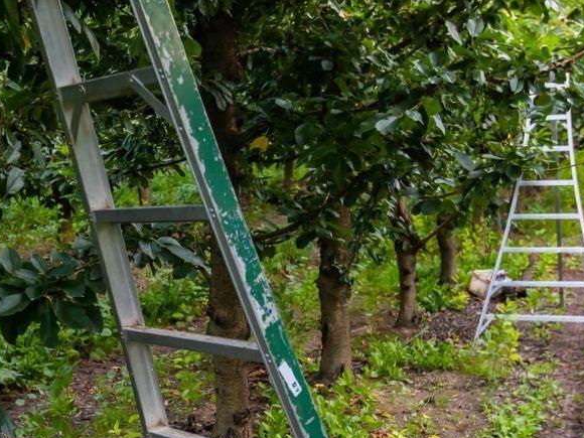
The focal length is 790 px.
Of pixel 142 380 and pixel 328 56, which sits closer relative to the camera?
pixel 142 380

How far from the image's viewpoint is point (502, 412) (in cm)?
487

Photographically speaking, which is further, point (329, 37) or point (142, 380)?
point (329, 37)

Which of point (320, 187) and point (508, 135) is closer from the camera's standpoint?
point (320, 187)

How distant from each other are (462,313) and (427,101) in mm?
5120

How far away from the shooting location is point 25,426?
13.9 feet

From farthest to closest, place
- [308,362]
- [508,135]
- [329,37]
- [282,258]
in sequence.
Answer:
[282,258]
[308,362]
[508,135]
[329,37]

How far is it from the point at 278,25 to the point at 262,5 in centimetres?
15

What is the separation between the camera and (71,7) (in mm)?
2332

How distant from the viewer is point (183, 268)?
85.7 inches

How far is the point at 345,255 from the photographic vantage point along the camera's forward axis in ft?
16.2

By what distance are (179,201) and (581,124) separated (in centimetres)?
803

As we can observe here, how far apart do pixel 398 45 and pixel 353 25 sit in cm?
23

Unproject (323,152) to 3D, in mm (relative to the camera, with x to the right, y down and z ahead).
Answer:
(103, -223, 2702)

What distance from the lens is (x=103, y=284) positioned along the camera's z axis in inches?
73.5

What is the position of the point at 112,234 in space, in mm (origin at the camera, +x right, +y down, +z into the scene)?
(-442, 37, 1902)

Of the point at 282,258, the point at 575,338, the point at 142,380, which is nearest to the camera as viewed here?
the point at 142,380

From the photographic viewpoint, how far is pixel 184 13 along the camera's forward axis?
3.03 m

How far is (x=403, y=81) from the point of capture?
2.89m

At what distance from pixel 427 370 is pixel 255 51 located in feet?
9.80

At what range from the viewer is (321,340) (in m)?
5.70

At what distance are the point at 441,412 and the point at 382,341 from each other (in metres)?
1.42

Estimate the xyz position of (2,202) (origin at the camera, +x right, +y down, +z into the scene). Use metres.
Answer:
(-0.77, -0.04, 2.03)
